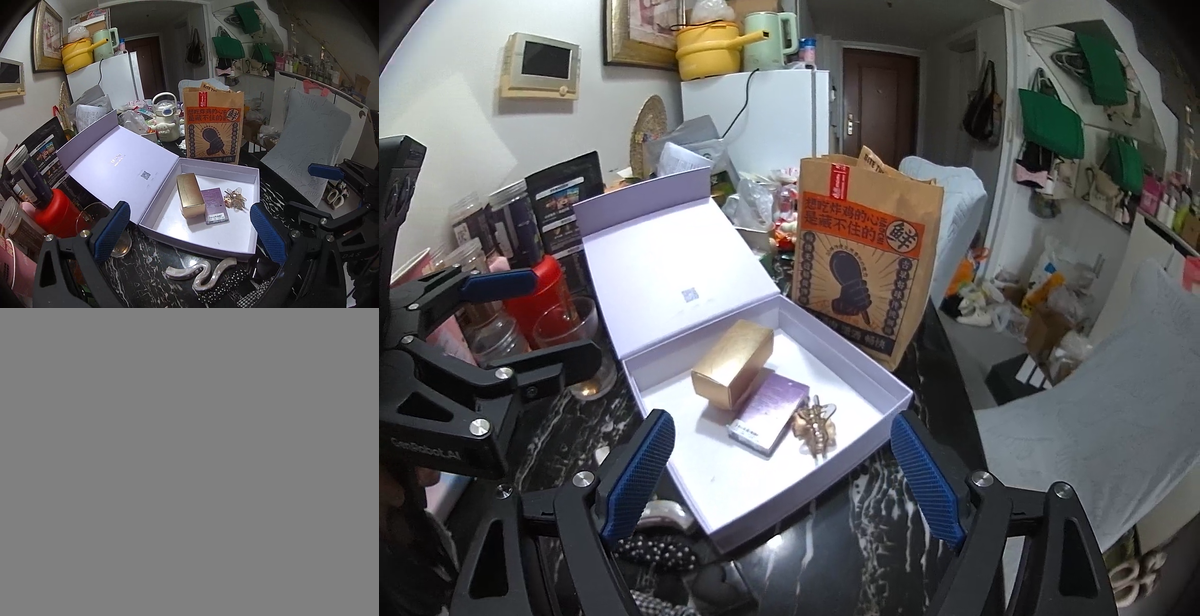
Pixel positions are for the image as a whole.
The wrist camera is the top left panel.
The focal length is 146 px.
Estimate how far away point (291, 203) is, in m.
0.112
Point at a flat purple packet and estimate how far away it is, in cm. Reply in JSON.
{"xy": [215, 207], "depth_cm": 31.3}
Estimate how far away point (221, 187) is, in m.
0.378
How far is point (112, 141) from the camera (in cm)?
35.6
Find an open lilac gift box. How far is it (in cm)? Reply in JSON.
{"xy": [237, 246], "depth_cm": 24.7}
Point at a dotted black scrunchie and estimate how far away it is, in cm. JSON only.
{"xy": [227, 282], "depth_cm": 19.2}
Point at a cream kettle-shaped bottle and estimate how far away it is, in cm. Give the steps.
Location: (166, 118)
Edges: (155, 118), (179, 116)
Apparent size = sqrt((179 - 155)^2 + (118 - 116)^2) = 24 px
Physical size: about 9.0 cm
Depth = focal length * physical size / apparent size = 146 * 9.0 / 24 = 54.8 cm
